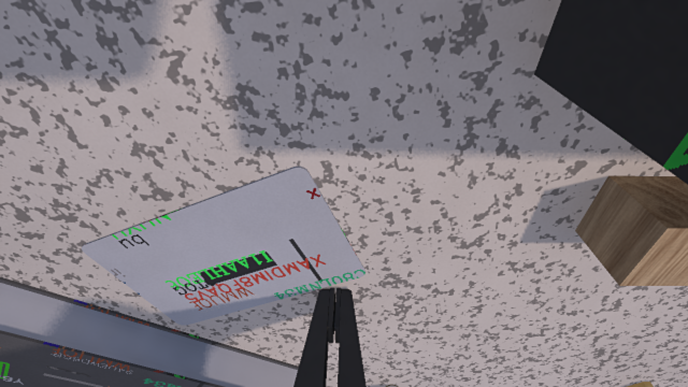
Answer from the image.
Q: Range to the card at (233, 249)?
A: Maybe 11.7 cm.
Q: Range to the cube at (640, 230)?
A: Maybe 9.1 cm.
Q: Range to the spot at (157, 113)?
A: Maybe 8.7 cm.
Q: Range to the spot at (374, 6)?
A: Maybe 7.3 cm.
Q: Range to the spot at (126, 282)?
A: Maybe 12.6 cm.
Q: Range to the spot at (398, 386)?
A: Maybe 18.6 cm.
